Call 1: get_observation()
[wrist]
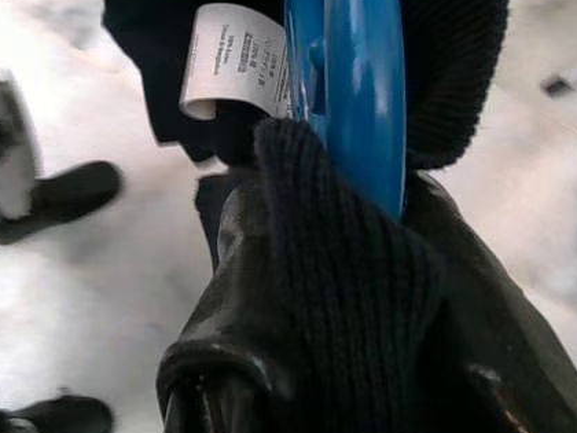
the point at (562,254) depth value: 32.9 inches.
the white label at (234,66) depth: 5.0 inches.
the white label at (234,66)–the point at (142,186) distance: 26.3 inches.
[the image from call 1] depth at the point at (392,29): 2.5 inches.
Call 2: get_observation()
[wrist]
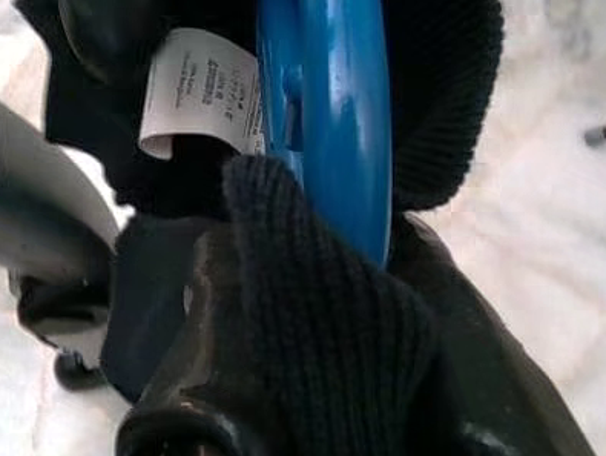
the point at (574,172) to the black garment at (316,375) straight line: 40.5 inches.
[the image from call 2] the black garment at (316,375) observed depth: 2.3 inches.
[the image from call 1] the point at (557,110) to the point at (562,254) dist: 9.1 inches.
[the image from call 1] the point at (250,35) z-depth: 5.1 inches.
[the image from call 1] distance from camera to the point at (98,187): 28.7 inches.
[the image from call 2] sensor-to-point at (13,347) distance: 31.5 inches.
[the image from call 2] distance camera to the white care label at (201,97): 4.5 inches.
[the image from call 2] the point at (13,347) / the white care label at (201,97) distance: 31.5 inches.
